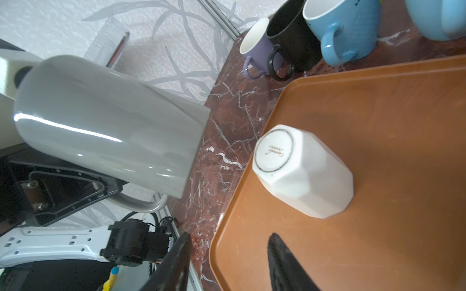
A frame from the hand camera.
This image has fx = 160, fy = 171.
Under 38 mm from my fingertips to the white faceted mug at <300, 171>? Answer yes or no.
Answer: No
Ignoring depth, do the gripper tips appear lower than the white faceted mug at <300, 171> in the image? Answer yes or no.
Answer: Yes.
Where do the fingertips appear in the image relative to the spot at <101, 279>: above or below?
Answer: In the image, the fingertips are above the spot at <101, 279>.
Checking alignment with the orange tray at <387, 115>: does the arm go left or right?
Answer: My answer: right.
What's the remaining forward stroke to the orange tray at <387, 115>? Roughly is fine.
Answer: Approximately 0.13 m.
